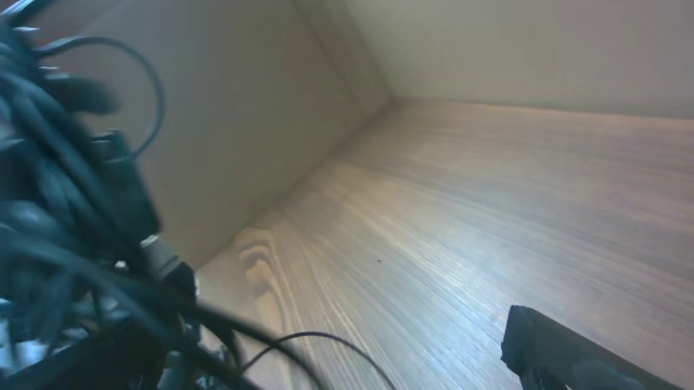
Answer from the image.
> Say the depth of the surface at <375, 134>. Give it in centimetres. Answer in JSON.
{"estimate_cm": 98.8}
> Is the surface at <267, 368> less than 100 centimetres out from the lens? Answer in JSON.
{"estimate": true}
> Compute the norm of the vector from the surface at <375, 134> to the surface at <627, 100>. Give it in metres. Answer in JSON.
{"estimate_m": 0.572}
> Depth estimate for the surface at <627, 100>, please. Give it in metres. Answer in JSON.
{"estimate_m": 0.531}
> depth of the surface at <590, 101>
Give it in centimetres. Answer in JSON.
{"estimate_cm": 58.1}
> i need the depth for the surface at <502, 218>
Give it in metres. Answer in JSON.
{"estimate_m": 0.526}
